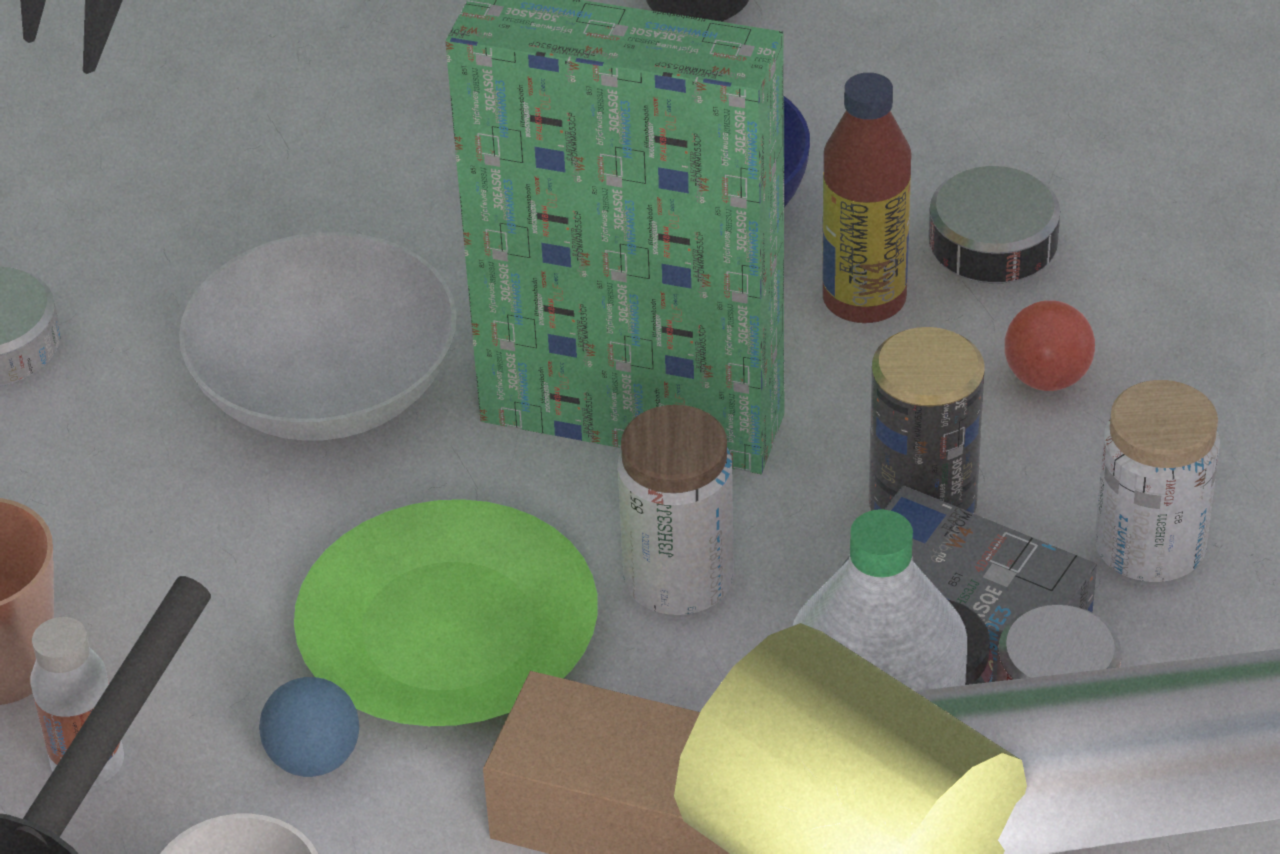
viewer distance to the jar at (1157, 481) (meters)	1.94
point (615, 847) range from camera (meters)	1.86
est. distance the jar at (1157, 481) to the plate at (445, 611) (meters)	0.43
the bottle at (866, 206) depth from viewpoint (meters)	2.11
point (1103, 596) to the bottle at (866, 206) dist (meters)	0.29
point (15, 113) to point (1024, 825) dist (meters)	1.14
nearer to lens (point (1024, 825) / point (678, 408))	point (1024, 825)
the plate at (445, 611) distance from viewpoint (meters)	2.01
